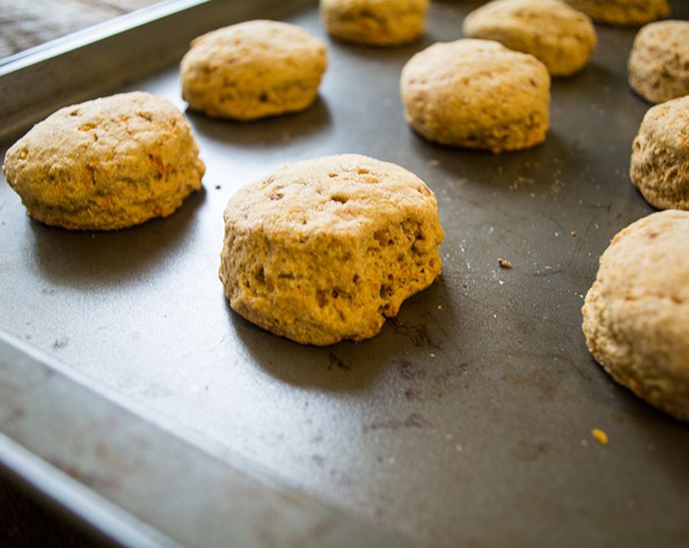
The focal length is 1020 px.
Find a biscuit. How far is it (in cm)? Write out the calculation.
Location: (329, 247)
Edge pixels: (221, 278), (436, 216)
Apparent span = sqrt((436 - 221)^2 + (278 - 216)^2) = 224 px
Actual span ≈ 6.3 cm
Depth = focal length * actual span / apparent span = 1020 * 6.3 / 224 = 28.7 cm
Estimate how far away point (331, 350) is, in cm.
28.5
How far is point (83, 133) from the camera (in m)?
0.32
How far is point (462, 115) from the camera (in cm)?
36.2
